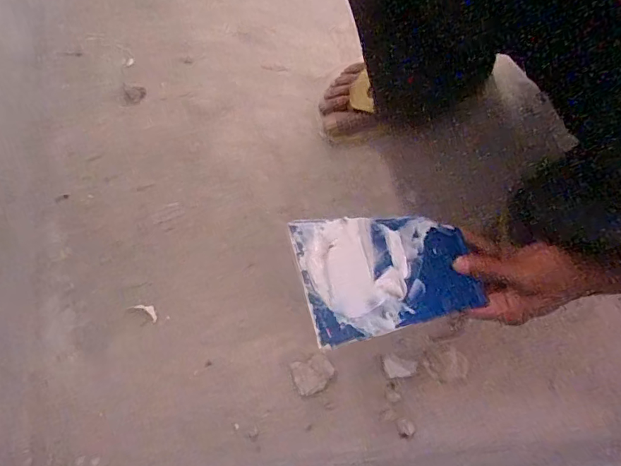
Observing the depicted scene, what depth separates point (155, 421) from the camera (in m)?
0.52

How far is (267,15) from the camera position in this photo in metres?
0.66

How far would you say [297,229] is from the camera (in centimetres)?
40.3

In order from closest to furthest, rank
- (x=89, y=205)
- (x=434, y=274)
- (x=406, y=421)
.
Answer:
(x=434, y=274)
(x=406, y=421)
(x=89, y=205)

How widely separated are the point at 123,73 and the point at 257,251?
302 millimetres

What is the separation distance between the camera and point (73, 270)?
0.56 m

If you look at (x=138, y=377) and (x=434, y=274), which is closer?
(x=434, y=274)

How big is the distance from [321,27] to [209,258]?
0.35m

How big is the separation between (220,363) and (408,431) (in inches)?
8.61

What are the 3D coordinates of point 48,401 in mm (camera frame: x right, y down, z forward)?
(-285, 183, 520)

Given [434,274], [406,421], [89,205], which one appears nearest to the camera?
[434,274]

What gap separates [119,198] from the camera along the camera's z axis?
1.929 ft

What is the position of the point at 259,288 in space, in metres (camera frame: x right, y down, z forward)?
(-0.060, 0.065, 0.559)

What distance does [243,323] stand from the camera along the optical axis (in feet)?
1.81

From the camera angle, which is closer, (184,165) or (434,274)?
(434,274)

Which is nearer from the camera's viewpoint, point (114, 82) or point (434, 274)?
point (434, 274)

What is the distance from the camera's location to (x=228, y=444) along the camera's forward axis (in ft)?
1.68

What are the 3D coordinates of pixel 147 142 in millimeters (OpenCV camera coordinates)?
(-208, -116, 611)

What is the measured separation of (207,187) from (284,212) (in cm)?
9.9

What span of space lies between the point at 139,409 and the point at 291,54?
480 mm

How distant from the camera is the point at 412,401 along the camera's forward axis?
0.53 meters

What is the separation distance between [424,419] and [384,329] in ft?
0.63

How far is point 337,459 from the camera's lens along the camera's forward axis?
50.0 cm
